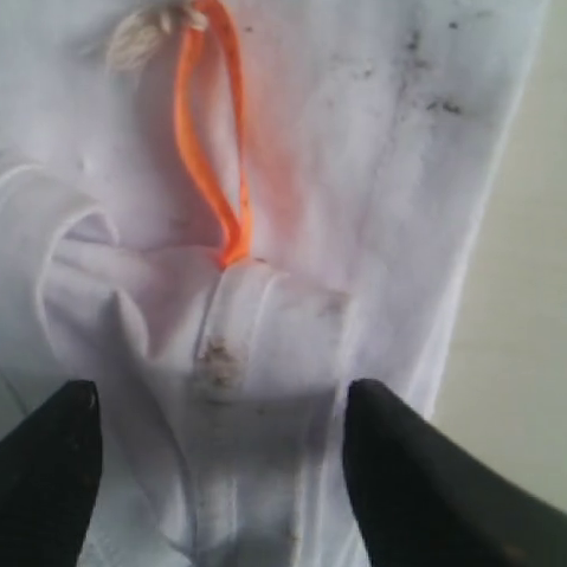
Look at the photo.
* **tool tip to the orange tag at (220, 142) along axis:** 1.0 inches
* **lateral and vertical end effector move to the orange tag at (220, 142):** left: 0.0 inches and up: 2.1 inches
